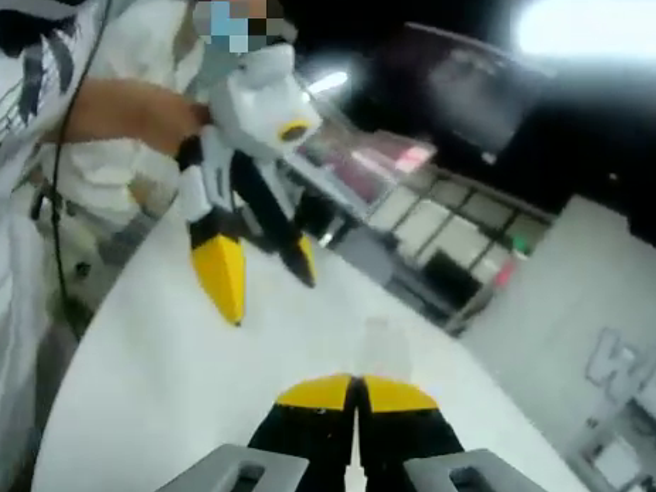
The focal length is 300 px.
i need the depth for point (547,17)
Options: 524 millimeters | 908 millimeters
908 millimeters
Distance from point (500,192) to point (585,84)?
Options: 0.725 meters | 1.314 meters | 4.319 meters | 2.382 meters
2.382 meters
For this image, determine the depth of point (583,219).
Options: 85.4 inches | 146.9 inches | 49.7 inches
85.4 inches
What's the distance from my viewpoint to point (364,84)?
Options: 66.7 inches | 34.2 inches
34.2 inches
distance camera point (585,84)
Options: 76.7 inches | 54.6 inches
54.6 inches
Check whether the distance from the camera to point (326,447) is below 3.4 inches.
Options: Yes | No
Yes
